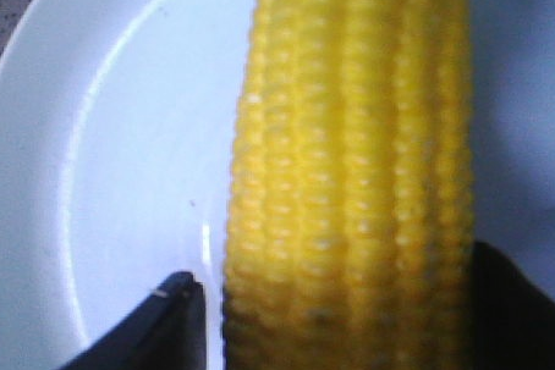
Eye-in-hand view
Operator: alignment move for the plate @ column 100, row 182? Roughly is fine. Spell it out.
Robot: Left six centimetres; up zero centimetres.
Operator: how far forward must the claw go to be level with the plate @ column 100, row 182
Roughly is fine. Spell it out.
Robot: Five centimetres.
